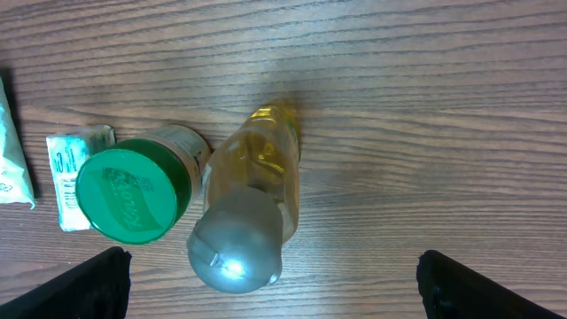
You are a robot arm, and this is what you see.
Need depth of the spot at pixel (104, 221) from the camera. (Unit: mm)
182 millimeters

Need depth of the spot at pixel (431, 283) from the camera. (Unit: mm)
86 millimeters

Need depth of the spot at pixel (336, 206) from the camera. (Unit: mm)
260 millimeters

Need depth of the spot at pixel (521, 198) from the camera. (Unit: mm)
248 millimeters

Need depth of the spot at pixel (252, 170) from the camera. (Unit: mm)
118 millimeters

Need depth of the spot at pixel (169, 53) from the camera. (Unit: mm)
231 millimeters

